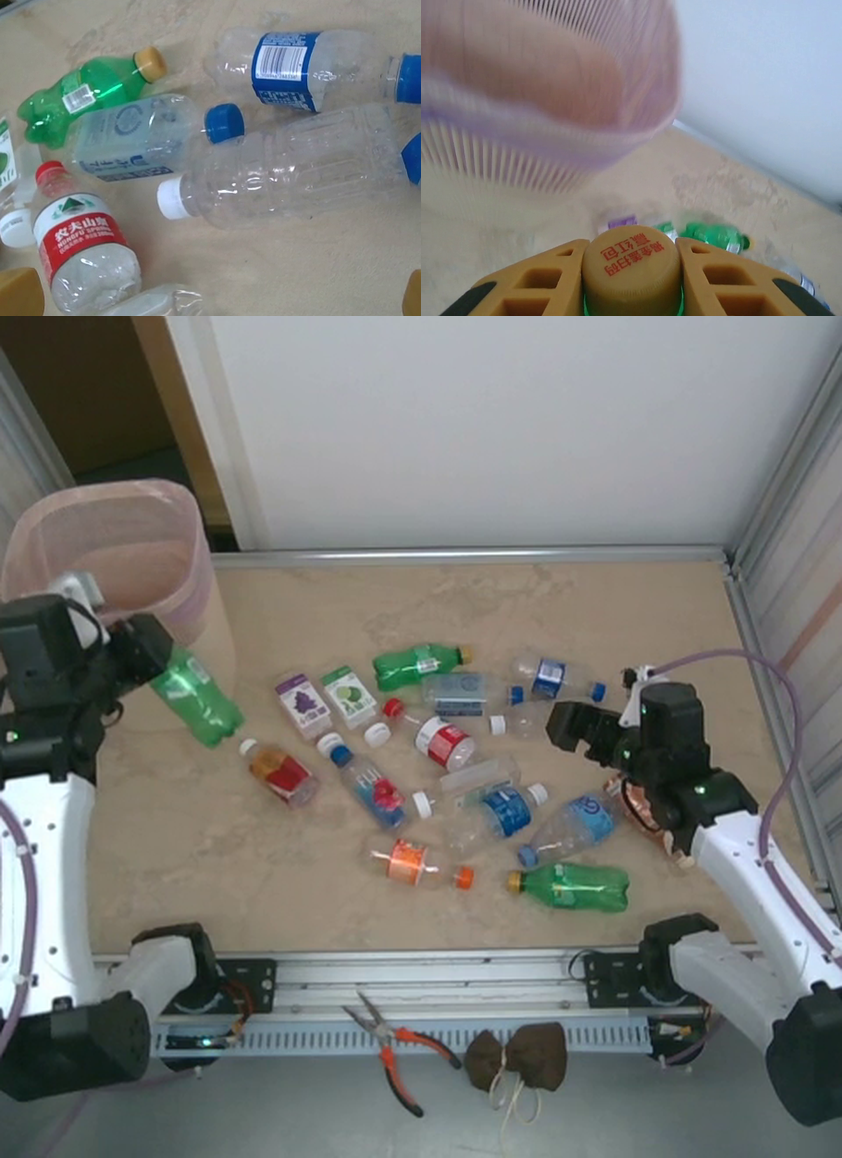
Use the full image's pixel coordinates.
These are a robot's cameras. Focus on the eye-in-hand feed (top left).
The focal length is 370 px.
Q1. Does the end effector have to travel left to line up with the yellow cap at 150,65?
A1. Yes

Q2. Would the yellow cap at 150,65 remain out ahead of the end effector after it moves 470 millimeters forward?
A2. No

